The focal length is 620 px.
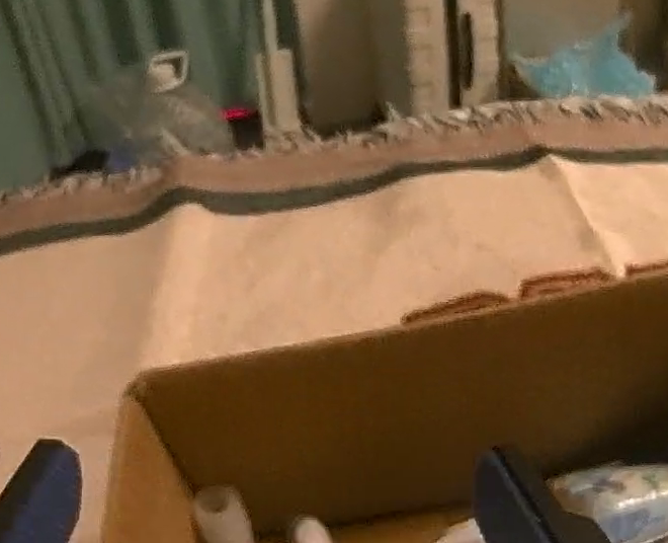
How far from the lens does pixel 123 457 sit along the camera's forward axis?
0.472ft

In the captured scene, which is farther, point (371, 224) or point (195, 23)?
point (195, 23)

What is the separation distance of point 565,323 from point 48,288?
0.291m

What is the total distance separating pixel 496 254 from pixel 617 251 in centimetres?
7.2

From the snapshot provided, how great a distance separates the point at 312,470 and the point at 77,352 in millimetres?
167

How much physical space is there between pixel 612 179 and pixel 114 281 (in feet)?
1.039

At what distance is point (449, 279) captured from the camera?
1.058 ft

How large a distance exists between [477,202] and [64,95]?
186.6 cm

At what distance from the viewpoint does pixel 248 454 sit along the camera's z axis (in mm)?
186

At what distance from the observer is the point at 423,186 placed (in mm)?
383

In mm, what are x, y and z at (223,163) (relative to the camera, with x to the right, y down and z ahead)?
(-74, -73, 415)

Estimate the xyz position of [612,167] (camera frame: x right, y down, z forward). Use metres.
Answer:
(0.190, -0.070, 0.391)

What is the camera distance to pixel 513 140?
415 millimetres

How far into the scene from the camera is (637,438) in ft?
0.710

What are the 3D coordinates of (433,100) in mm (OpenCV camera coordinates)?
(273, -457, 1627)

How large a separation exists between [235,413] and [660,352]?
5.47 inches

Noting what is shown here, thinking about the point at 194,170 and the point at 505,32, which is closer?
the point at 194,170

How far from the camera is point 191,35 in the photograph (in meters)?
1.851

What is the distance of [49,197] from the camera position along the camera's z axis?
408mm

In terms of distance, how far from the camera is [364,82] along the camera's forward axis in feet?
6.496

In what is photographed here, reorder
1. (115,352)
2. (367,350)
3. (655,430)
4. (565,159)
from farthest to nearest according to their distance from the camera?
1. (565,159)
2. (115,352)
3. (655,430)
4. (367,350)

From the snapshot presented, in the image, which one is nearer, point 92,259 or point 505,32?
point 92,259

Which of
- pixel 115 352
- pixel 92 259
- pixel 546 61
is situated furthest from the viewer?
pixel 546 61
